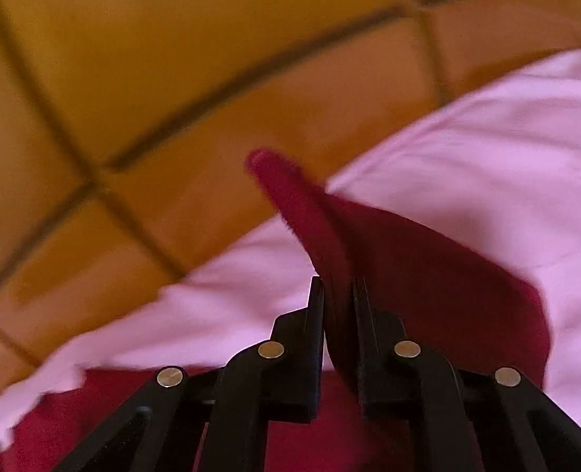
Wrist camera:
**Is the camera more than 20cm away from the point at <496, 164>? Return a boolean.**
true

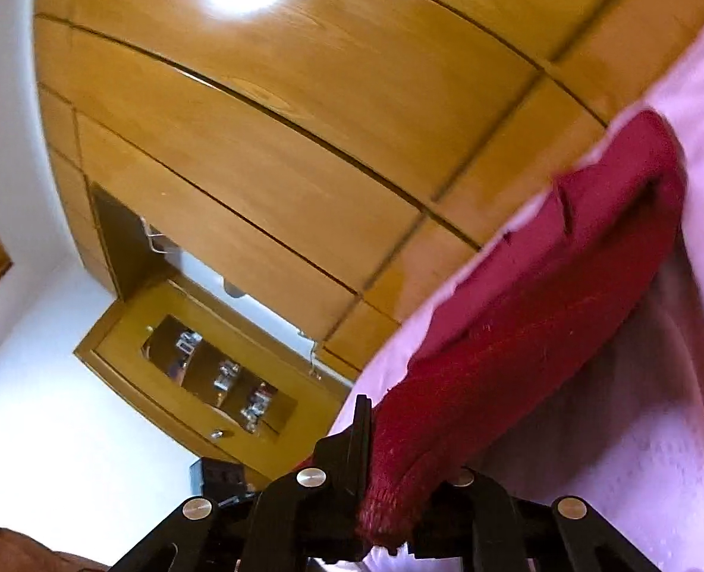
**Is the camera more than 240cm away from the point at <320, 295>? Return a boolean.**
false

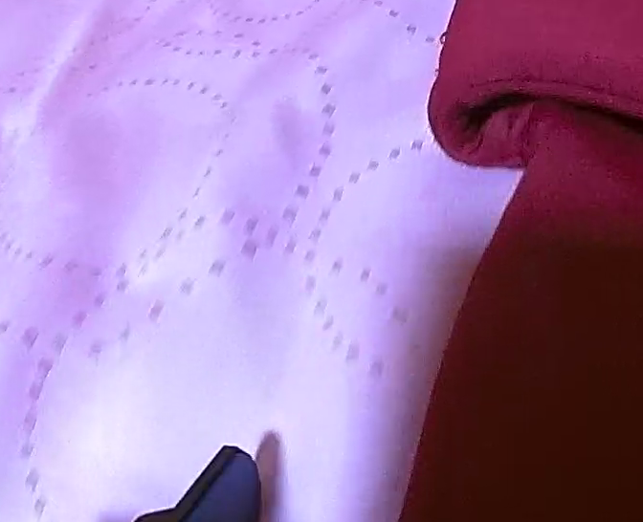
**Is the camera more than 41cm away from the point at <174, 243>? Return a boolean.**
false

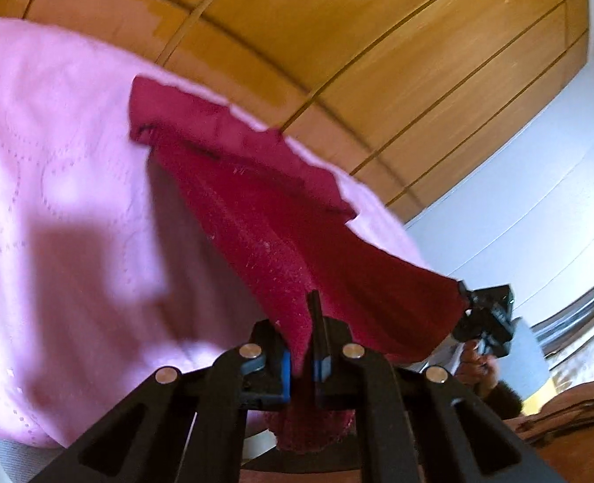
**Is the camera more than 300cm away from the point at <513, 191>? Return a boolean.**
false

